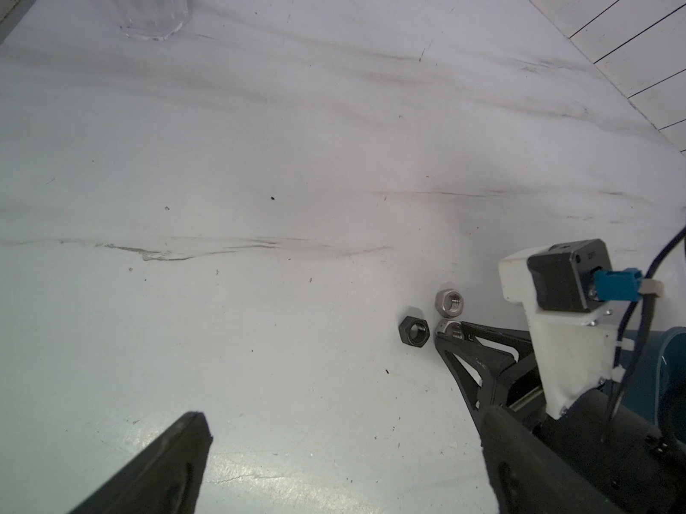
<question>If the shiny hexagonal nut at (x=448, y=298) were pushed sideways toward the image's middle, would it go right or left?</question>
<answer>left</answer>
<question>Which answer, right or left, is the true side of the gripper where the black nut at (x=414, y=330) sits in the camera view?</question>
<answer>right</answer>
